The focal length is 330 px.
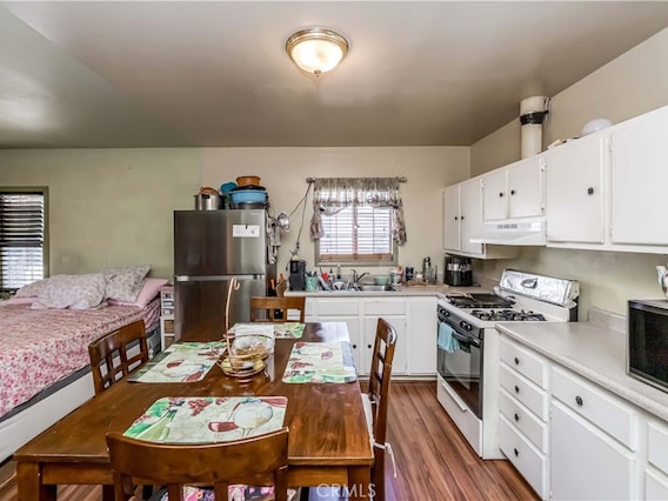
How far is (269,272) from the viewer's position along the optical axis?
3469 millimetres

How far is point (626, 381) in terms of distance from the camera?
137 centimetres

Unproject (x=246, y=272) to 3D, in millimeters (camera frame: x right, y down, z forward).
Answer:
(-868, 215, 3227)

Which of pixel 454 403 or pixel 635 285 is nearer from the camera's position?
pixel 635 285

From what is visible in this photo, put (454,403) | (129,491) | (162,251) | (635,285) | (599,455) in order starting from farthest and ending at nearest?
1. (162,251)
2. (454,403)
3. (635,285)
4. (599,455)
5. (129,491)

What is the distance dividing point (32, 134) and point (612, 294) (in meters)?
5.16

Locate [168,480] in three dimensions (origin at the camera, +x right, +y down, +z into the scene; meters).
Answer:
(-0.36, 0.51, 0.71)

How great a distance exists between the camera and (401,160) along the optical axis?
4.04 m

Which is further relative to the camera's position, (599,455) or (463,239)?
(463,239)

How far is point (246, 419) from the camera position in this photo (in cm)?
107

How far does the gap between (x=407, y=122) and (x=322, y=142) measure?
1.03m

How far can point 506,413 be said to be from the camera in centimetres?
217

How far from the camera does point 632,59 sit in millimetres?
1965

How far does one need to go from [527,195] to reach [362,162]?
202cm

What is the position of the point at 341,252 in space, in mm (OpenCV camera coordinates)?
(82, 22, 4010)

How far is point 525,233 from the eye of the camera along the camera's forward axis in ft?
7.61

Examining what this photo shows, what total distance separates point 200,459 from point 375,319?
9.11ft

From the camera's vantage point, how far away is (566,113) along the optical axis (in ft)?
8.08

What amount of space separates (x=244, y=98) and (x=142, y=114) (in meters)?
1.04

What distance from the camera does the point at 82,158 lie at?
3875mm

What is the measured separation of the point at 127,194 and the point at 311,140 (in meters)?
2.33

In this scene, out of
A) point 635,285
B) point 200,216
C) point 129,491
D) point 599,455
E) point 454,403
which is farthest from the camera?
point 200,216

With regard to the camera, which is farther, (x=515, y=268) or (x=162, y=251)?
(x=162, y=251)
